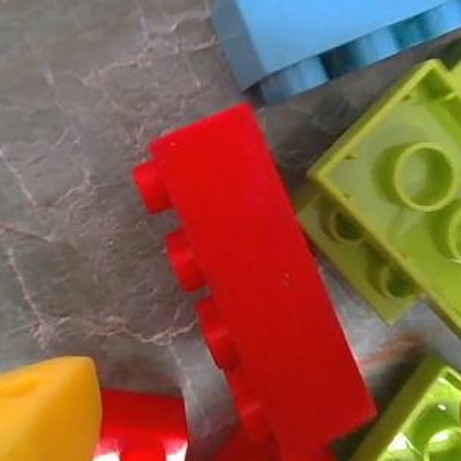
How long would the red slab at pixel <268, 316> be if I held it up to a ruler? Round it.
6 cm
